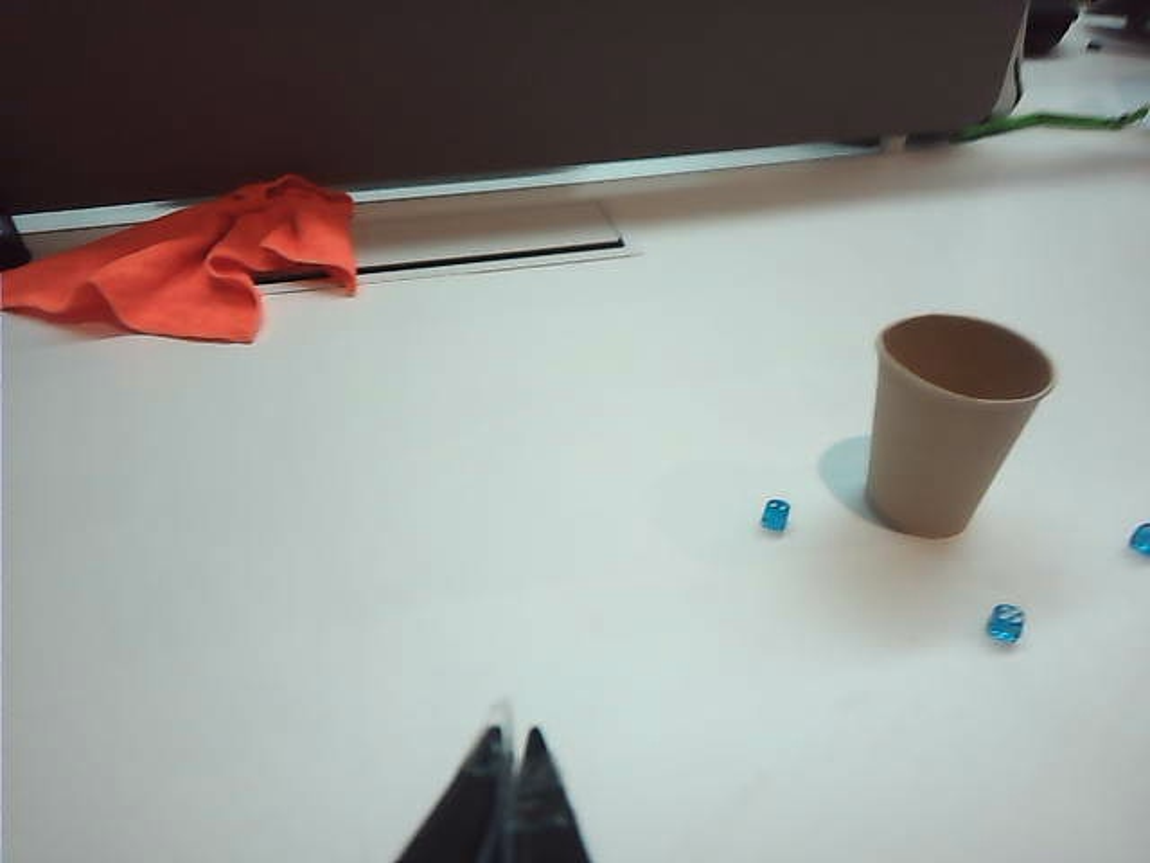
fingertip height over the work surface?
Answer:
21.0 cm.
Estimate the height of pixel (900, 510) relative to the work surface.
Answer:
1.5 cm.
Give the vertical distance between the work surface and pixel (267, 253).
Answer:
1.9 cm.
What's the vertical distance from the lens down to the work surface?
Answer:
29.9 cm.
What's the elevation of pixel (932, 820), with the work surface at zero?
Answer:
0.0 cm.
